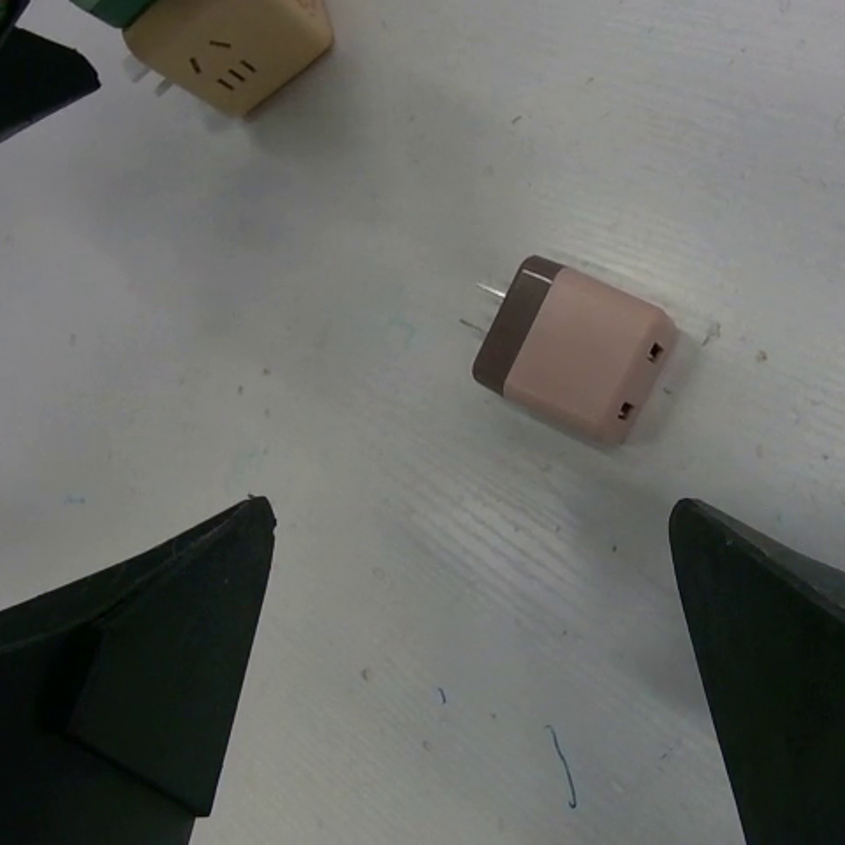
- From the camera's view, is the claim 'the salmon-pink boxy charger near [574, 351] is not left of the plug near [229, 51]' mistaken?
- No.
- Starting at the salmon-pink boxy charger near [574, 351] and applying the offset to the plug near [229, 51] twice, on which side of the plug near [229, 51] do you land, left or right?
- Left.
